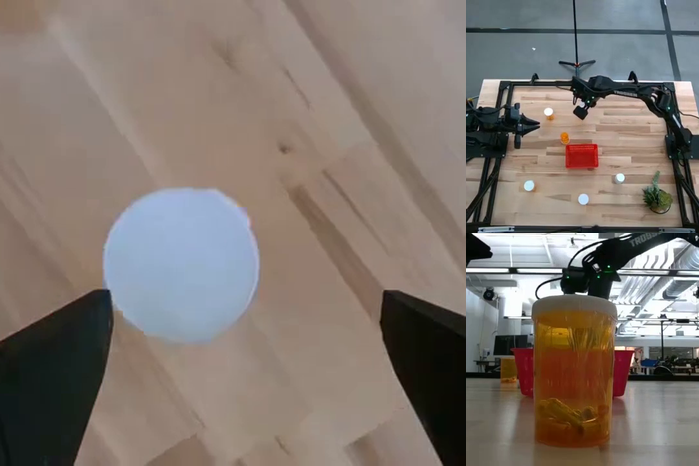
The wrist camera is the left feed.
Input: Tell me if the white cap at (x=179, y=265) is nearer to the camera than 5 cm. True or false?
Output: False
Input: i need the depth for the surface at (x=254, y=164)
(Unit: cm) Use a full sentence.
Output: Looking through the camera, the surface at (x=254, y=164) is about 18.2 cm away.
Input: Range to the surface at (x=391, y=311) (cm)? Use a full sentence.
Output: The depth of the surface at (x=391, y=311) is 10.4 cm.
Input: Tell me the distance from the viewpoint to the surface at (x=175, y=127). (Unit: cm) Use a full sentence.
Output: Seen from the camera, the surface at (x=175, y=127) lies at a depth of 18.0 cm.
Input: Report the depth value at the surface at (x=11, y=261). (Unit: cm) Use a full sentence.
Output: The depth of the surface at (x=11, y=261) is 18.5 cm.
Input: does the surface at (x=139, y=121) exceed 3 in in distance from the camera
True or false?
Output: True
